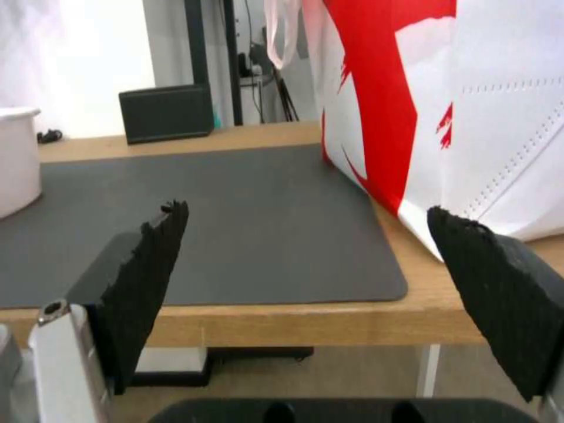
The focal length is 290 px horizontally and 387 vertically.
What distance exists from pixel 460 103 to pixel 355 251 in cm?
11.2

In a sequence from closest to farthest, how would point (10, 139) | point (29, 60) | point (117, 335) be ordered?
point (117, 335)
point (10, 139)
point (29, 60)

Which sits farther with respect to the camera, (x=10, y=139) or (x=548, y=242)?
(x=10, y=139)

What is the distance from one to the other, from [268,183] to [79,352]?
320 mm

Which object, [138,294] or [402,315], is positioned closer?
[138,294]

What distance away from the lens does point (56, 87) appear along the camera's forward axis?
33.28 inches

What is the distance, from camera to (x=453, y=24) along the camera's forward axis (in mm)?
194

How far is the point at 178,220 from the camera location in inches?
4.65

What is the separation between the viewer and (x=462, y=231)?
102 millimetres

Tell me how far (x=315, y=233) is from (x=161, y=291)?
17.4 centimetres

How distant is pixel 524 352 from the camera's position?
3.05 inches

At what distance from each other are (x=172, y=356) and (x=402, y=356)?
96.1cm

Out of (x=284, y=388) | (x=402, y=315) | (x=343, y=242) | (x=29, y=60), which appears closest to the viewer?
(x=402, y=315)

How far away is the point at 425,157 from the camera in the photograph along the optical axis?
0.706 ft

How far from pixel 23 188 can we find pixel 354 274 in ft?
1.462

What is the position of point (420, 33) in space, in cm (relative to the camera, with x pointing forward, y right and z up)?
(19.7, 9.5, 9.2)

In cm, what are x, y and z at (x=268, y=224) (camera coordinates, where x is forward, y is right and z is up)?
(28.2, -1.5, -1.1)

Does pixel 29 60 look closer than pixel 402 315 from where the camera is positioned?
No

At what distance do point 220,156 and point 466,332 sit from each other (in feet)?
1.383

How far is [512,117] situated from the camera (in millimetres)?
206

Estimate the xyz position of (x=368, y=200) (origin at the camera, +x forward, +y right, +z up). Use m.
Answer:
(0.315, 0.094, 0.008)

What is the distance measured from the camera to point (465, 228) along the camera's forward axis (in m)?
0.101

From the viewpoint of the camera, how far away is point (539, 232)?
213 mm
